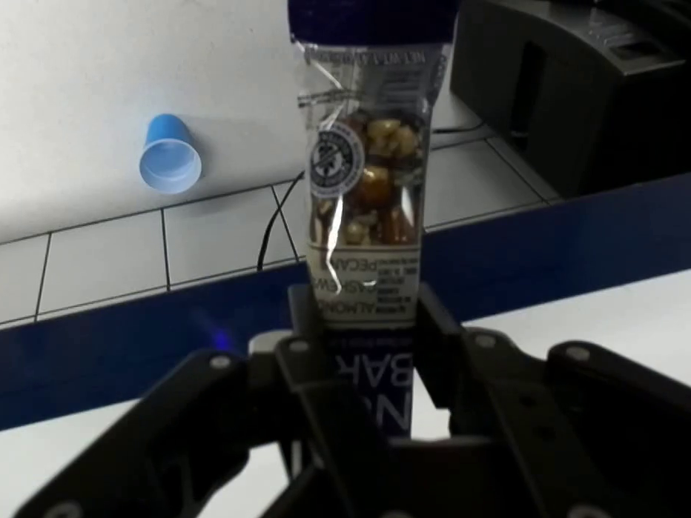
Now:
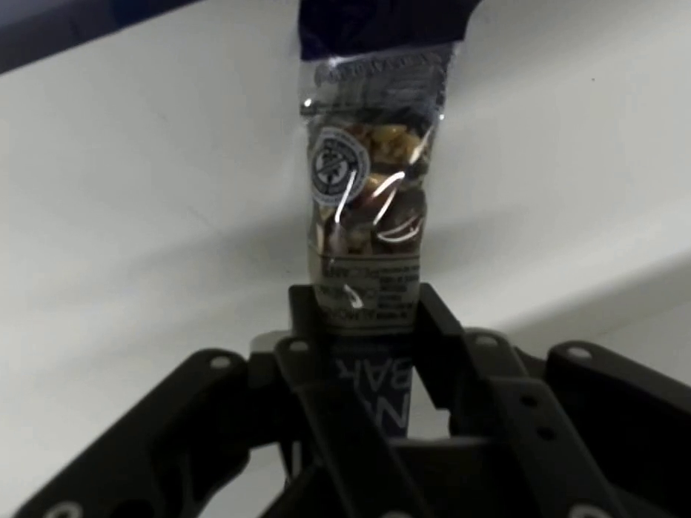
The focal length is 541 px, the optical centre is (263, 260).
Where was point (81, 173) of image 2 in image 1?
hidden
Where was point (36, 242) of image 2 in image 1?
hidden
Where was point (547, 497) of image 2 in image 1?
on the gripper
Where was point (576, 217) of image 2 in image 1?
hidden
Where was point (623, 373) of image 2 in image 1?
on the gripper
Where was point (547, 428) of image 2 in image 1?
on the gripper
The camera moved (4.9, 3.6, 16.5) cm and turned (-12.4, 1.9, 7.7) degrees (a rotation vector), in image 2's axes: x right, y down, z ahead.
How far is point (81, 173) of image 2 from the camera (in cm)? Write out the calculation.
In image 1: hidden, so can't triangulate
Estimated depth ≈ 14.2 cm
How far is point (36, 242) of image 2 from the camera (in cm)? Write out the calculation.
In image 1: hidden, so can't triangulate
Estimated depth ≈ 15.5 cm
